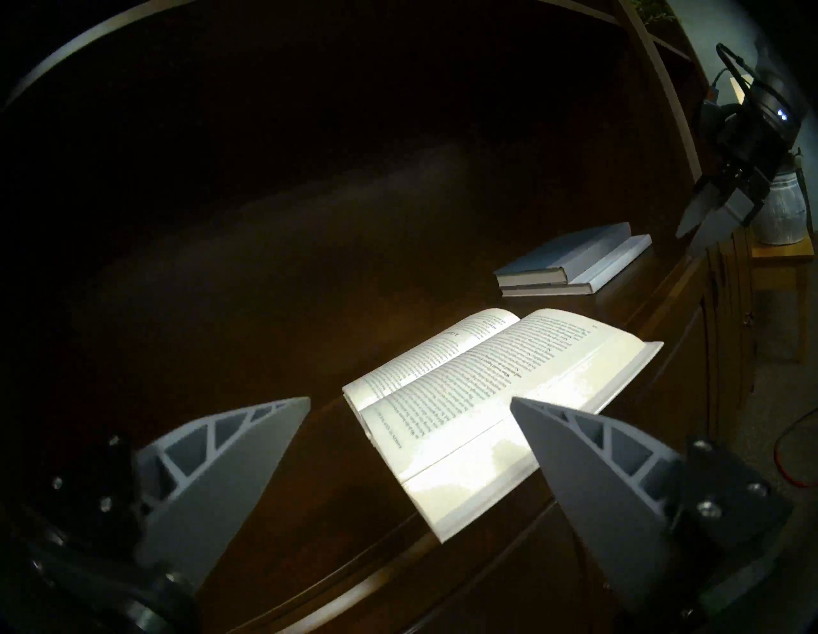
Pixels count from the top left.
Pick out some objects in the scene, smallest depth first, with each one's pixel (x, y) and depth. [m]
- open book: [437, 413], 0.236 m
- closed white book: [590, 280], 0.441 m
- closed blue book: [561, 259], 0.492 m

